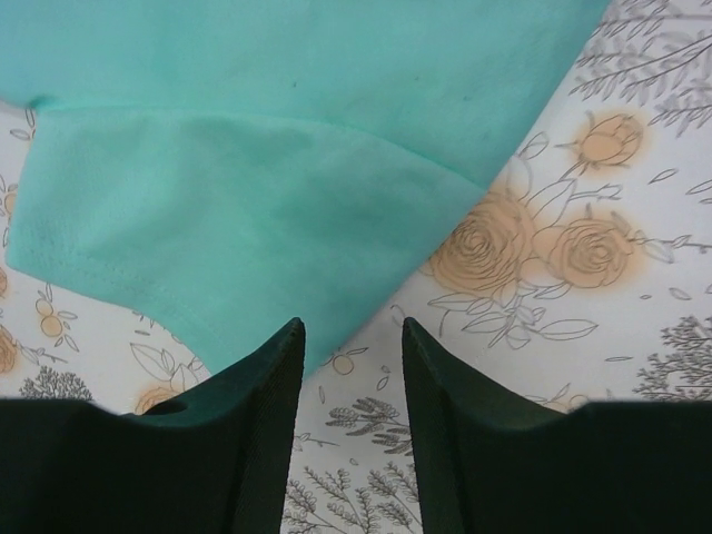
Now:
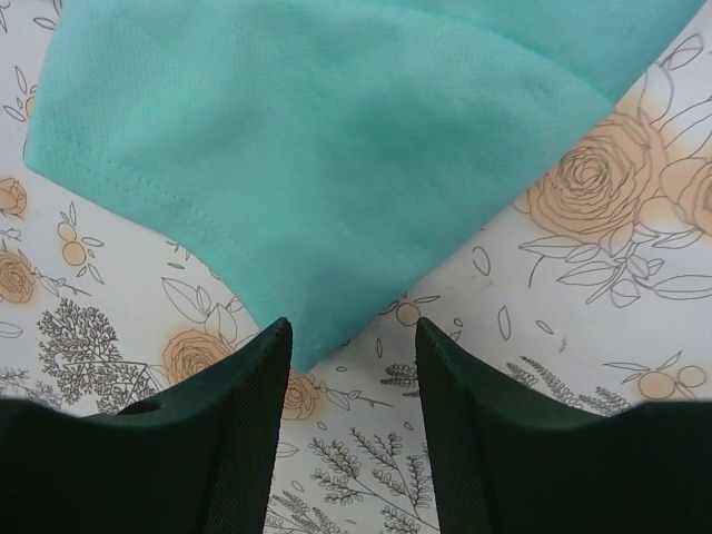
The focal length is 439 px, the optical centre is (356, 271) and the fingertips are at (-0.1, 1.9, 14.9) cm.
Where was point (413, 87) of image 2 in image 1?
[326, 182]
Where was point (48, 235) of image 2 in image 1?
[27, 311]
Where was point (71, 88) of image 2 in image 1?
[44, 198]
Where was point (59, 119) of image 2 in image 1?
[34, 224]
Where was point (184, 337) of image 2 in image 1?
[153, 395]
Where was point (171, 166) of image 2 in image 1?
[133, 253]
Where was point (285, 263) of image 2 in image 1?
[237, 326]
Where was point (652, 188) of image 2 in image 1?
[527, 251]
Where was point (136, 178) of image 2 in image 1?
[102, 265]
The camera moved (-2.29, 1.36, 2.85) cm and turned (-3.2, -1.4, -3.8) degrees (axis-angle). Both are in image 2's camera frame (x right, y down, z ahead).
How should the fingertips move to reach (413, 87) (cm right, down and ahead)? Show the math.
Same point in image 1: (326, 182)
Lens distortion: small
Without the rotation = (326, 182) rotated by (3.2, 1.4, 3.8) degrees = (343, 155)
Parallax in x = 343 − 413 = -70 px
Pixels from centre = 343 − 356 = -13 px
Depth = (focal length × move right − pixels from centre × move ahead) ÷ parallax = (439 × (-2.29) − (-13) × 2.85) ÷ (-70) = (-1005.31 − (-37.05)) ÷ (-70) = -968.26 ÷ (-70) = 13.8 cm
Right of the camera = (x − centre x) × depth ÷ focal length = (413 − 356) × 13.8 ÷ 439 = 1.8 cm
Down from the camera = (y − centre y) × depth ÷ focal length = (87 − 271) × 13.8 ÷ 439 = -5.8 cm
Offset = (right, down, depth) − fingertips = (1.8, -5.8, 13.8) − (-0.1, 1.9, 14.9) = (1.9, -7.7, -1.1) cm
If I closed now, would that point be between the fingertips? no
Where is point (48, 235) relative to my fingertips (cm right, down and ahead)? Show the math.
Same point in image 1: (27, 311)
Lens distortion: small
Without the rotation = (27, 311) rotated by (3.2, 1.4, 3.8) degrees = (43, 265)
Parallax in y = 265 − 235 = 30 px
Pixels from centre = 265 − 271 = -6 px
Depth = (focal length × move down − pixels from centre × move ahead) ÷ parallax = (439 × 1.36 − (-6) × 2.85) ÷ 30 = (597.04 − (-17.1)) ÷ 30 = 614.14 ÷ 30 = 20.5 cm
Right of the camera ≈ -14.6 cm
Down from the camera ≈ -1.7 cm
Offset = (right, down, depth) − fingertips = (-14.6, -1.7, 20.5) − (-0.1, 1.9, 14.9) = (-14.5, -3.6, 5.6) cm
If I closed now, would that point be between the fingertips? no
